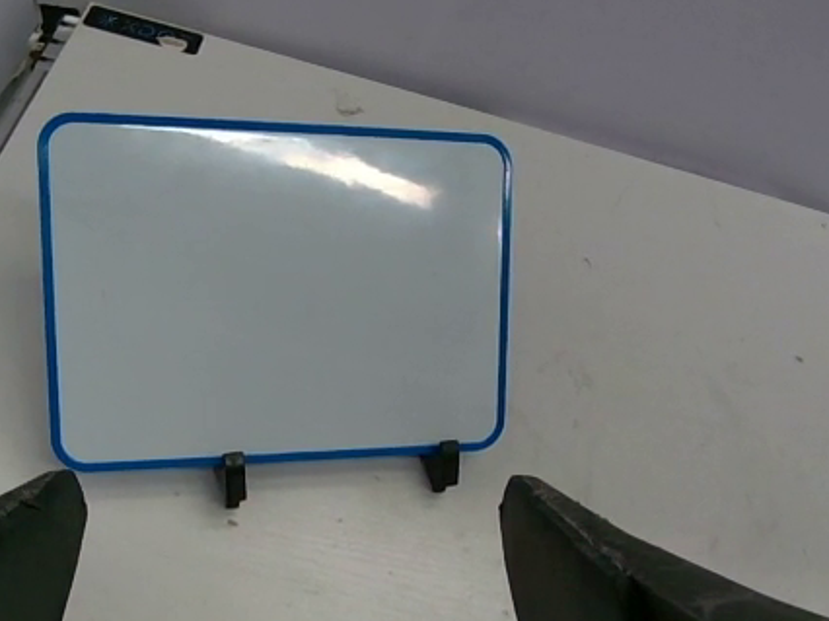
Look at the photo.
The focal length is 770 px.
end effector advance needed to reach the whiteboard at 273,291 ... 27.3 cm
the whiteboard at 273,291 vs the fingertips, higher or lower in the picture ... higher
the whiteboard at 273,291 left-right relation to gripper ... left
